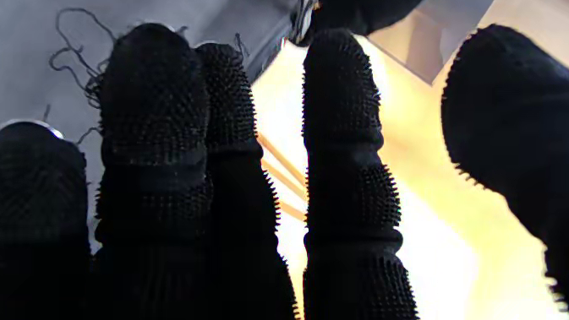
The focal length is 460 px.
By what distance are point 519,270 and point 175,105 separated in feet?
2.38

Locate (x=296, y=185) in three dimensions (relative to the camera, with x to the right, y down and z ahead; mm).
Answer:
(14, 32, 631)

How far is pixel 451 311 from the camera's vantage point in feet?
2.11

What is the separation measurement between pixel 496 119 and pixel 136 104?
0.06 metres

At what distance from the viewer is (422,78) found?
784 mm

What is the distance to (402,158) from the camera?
706 millimetres

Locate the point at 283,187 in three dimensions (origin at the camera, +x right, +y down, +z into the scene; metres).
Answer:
(-0.003, 0.035, 0.625)

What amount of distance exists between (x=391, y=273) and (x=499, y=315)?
2.086 ft

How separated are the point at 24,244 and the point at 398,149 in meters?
0.67

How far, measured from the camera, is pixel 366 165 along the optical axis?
0.360ft

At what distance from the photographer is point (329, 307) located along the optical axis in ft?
0.34

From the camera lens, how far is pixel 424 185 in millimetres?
699

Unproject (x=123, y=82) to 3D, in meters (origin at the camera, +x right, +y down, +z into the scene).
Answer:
(-0.026, -0.013, 0.072)

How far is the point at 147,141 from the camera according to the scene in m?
0.07

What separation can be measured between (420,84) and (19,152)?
30.09 inches

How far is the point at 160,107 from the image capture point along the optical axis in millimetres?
72

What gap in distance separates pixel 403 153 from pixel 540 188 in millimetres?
660

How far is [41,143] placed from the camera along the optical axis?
7.7 cm
